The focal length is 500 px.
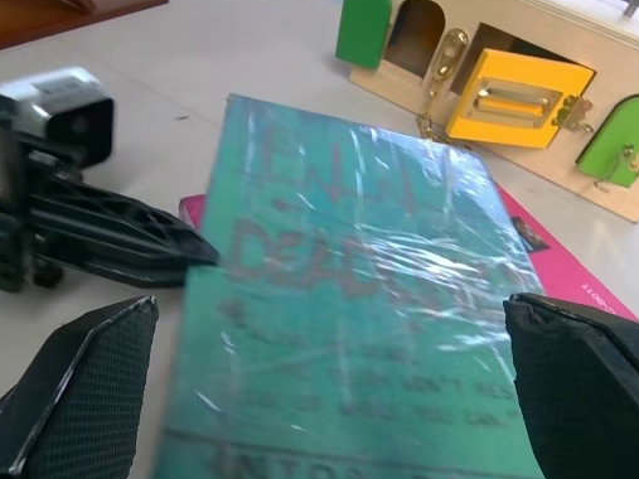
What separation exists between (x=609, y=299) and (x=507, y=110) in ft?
0.555

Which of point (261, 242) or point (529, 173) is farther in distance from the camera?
point (529, 173)

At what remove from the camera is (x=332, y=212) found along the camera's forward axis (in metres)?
0.219

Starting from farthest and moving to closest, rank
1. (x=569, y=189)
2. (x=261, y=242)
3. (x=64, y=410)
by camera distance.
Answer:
(x=569, y=189) > (x=261, y=242) > (x=64, y=410)

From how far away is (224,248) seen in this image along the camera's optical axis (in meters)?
0.199

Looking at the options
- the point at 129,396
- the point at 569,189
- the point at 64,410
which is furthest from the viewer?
the point at 569,189

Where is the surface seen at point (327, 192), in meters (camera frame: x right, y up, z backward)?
(0.003, 0.021, -0.229)

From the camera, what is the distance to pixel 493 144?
447 millimetres

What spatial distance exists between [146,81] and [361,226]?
0.258m

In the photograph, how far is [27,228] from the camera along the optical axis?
7.04 inches

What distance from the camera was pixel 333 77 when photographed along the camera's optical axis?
48.0 cm

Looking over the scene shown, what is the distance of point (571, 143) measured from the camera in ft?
1.369

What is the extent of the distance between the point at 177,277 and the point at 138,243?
0.067ft

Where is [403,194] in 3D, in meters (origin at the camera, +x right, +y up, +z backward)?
(0.039, 0.021, -0.240)

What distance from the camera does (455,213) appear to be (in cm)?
24.0

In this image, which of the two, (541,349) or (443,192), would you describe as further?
(443,192)

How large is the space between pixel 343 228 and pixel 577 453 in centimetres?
14.4

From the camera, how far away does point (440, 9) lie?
0.426 meters

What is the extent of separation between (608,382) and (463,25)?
0.399 metres

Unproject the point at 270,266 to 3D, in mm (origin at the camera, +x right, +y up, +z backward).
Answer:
(-19, -11, -193)

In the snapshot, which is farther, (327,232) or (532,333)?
(327,232)

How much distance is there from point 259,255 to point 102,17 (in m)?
0.366

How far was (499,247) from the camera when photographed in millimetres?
230
